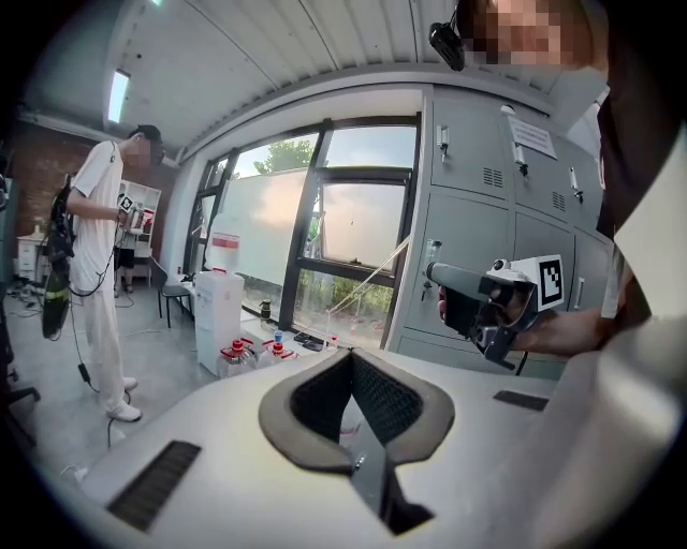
Input: How far from the camera would you say point (420, 305) is?
Output: 0.45 m
Input: Guess how far point (217, 313) is from the lens.
Output: 0.97 m
Input: depth of point (284, 172)
Output: 1.56 m
Input: Ranking point (422, 197) and point (271, 129) by distance from the camera, which comes out farther?
Output: point (271, 129)
